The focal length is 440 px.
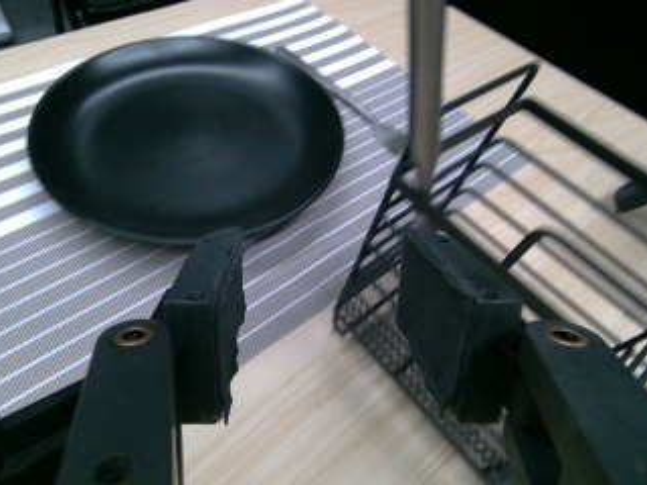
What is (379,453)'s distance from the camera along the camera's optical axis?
0.218 meters

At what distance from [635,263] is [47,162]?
1.305ft

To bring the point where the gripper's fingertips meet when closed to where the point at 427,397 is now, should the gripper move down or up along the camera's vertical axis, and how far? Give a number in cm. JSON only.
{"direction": "down", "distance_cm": 7.4}

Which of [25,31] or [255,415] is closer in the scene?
[255,415]

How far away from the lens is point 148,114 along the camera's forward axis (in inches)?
12.51

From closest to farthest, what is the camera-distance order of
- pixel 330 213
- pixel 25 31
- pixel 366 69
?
pixel 330 213, pixel 366 69, pixel 25 31

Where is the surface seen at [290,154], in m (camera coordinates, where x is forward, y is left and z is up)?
(0.315, 0.025, 0.063)

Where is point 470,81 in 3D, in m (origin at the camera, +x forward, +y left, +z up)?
(0.422, -0.136, 0.150)

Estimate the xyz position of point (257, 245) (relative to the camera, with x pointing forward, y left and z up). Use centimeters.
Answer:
(27.7, 4.2, -0.2)

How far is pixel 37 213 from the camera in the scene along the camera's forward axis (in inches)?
10.40

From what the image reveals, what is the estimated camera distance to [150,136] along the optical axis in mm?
307

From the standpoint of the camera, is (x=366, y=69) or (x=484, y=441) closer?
(x=484, y=441)

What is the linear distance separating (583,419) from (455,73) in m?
0.422

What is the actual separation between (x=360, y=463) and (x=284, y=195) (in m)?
0.163

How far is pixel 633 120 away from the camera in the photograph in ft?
1.380

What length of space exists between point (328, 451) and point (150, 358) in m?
0.176

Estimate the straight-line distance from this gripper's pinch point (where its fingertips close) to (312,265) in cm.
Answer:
16.2

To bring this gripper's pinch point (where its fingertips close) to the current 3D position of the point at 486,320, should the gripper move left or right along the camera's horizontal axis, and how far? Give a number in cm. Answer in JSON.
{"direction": "right", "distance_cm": 2.7}

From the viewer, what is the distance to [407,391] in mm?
237

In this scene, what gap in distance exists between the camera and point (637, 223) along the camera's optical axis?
342 mm

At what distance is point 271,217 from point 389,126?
0.152 meters

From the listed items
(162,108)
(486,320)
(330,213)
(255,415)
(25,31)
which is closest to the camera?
(486,320)

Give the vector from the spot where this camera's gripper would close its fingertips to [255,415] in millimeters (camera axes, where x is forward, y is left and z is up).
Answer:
(104, 34, -79)

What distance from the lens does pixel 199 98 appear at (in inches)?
13.22

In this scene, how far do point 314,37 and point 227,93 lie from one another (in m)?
0.137

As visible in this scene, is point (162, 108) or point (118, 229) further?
point (162, 108)

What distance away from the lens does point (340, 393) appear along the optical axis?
23.2 cm
